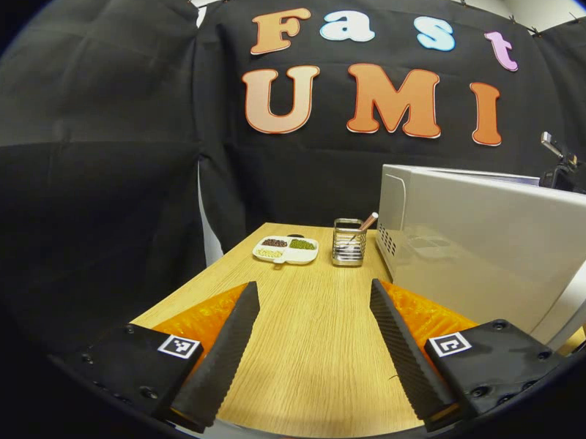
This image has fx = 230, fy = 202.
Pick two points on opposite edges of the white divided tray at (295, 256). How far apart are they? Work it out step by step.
Real size ~ 16.7 cm
Edges: (253, 249), (318, 249)
Size in the image = 318 - 253 = 65 px
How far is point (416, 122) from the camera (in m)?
0.789
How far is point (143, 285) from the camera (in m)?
0.603
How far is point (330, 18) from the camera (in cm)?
78.4
